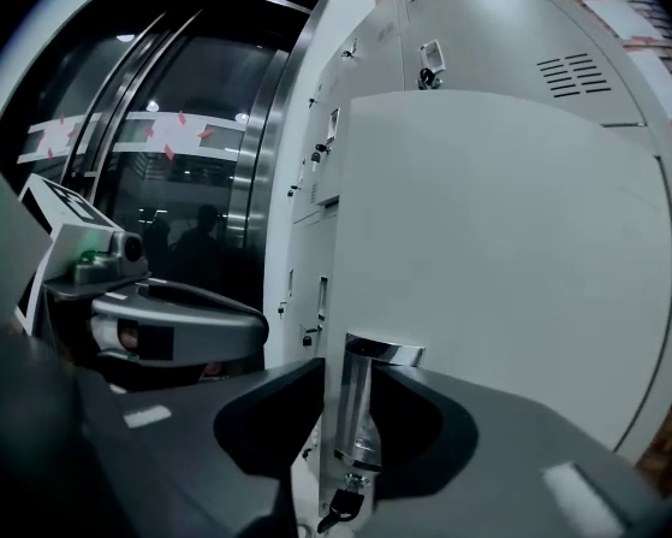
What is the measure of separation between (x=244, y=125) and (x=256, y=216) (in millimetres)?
557

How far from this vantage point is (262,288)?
0.742 m

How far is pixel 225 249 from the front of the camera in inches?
31.09

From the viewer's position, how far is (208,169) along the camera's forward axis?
2.430 ft

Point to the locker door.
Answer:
(498, 236)

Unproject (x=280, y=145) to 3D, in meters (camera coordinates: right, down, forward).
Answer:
(-0.255, -0.553, 0.719)

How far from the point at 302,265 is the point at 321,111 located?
58.5 centimetres

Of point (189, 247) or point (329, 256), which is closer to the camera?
point (329, 256)

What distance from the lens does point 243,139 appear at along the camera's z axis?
0.778 metres

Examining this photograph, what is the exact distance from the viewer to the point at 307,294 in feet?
1.754

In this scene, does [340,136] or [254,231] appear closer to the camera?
[340,136]

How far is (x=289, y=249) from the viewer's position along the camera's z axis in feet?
2.434

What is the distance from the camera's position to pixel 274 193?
0.734 metres

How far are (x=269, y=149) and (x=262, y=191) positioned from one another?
20.0 cm

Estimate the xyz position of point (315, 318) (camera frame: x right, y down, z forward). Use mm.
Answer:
(-55, 130, 471)

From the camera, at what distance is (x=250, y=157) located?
0.799m

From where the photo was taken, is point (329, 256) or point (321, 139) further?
point (321, 139)

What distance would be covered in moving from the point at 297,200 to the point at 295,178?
14.4 cm
